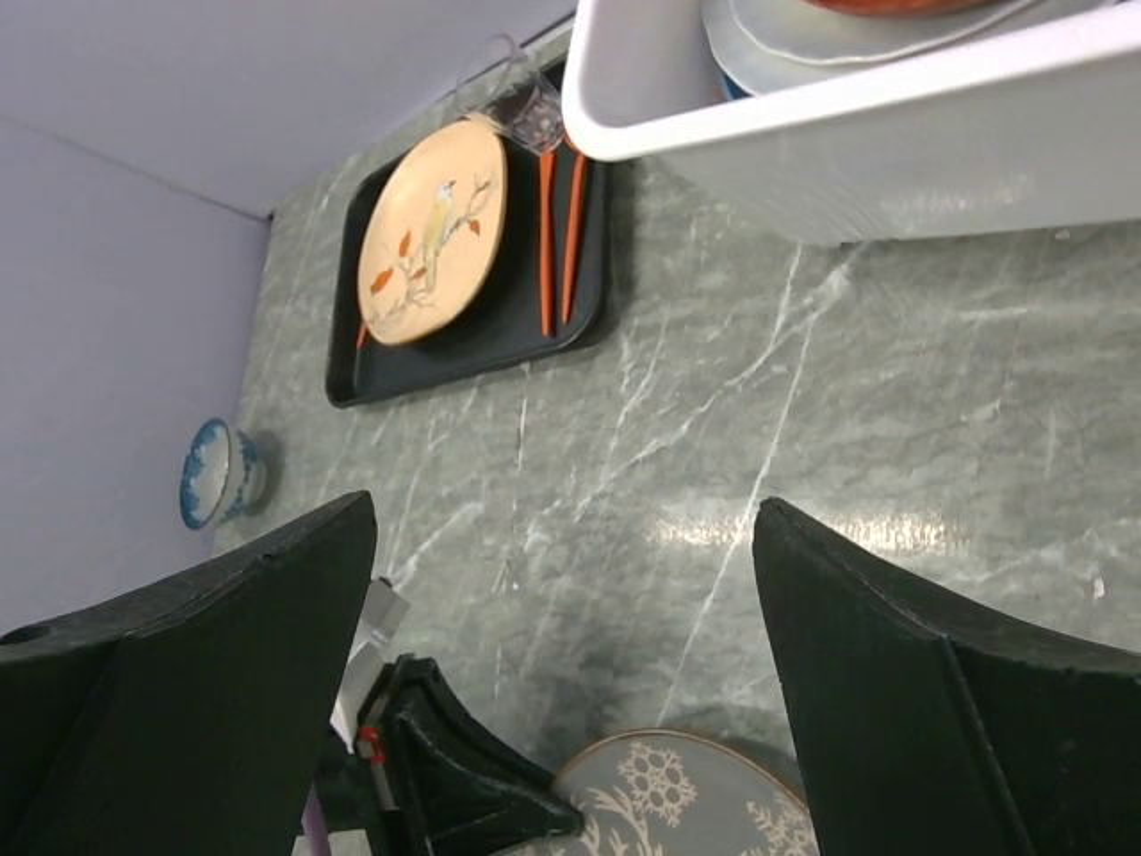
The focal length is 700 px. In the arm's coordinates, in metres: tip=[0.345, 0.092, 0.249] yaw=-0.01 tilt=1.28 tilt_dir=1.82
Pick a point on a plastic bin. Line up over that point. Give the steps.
Plastic bin: at (1004, 132)
Spot straight below the gripper: (919, 584)
Gap right in the image: about 0.081 m
Gap up in the image: about 0.125 m
Image right, in the arm's axes = (cos(yaw), sin(yaw)) = (cos(-0.01), sin(-0.01)) = (1.000, -0.010)
Image up, in the arm's axes = (-sin(yaw), cos(yaw)) = (0.010, 1.000)
Move = gap right * image right + gap up * image up = 0.081 * (1.000, -0.010) + 0.125 * (0.010, 1.000) = (0.082, 0.124) m
New position = tip + move = (0.345, 0.092) + (0.082, 0.124) = (0.427, 0.216) m
Length of the move = sqrt(0.082^2 + 0.124^2) = 0.149 m
Lined up before the move (within 0.02 m)? 0.149 >= 0.02, so no
